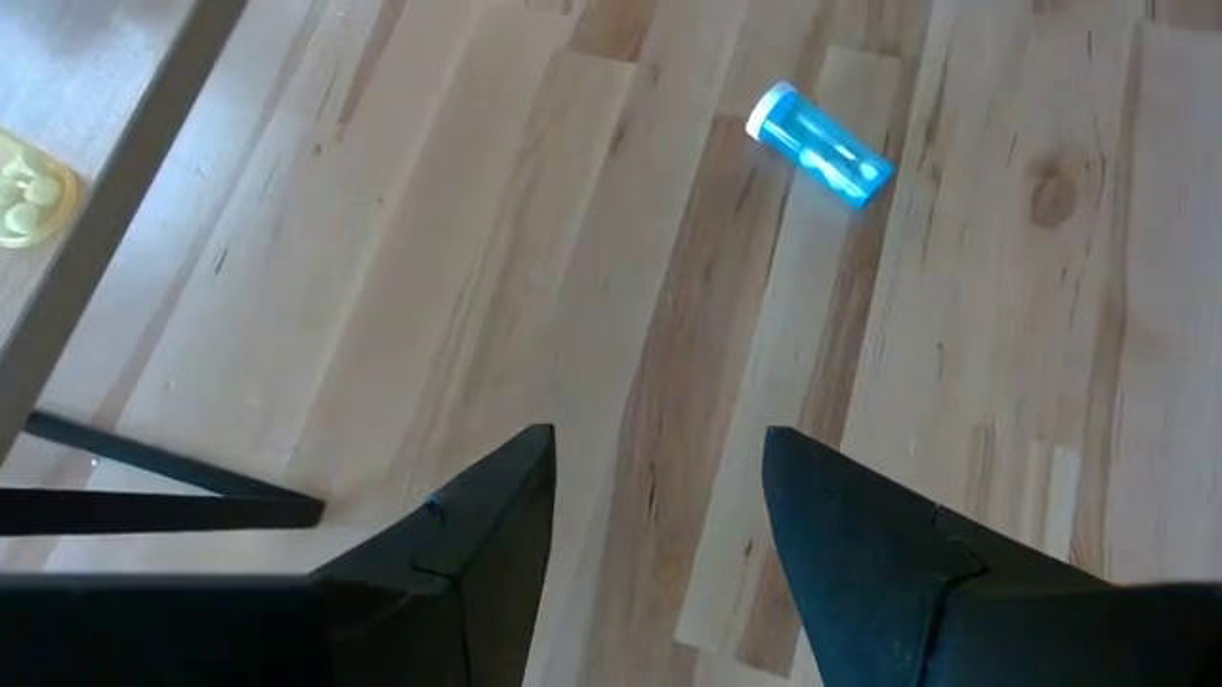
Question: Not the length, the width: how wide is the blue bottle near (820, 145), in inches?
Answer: I'd estimate 0.9 inches.

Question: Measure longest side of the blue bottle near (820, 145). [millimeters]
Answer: close to 65 millimeters

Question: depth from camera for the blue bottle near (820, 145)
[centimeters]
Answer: 26.8 centimeters or so.

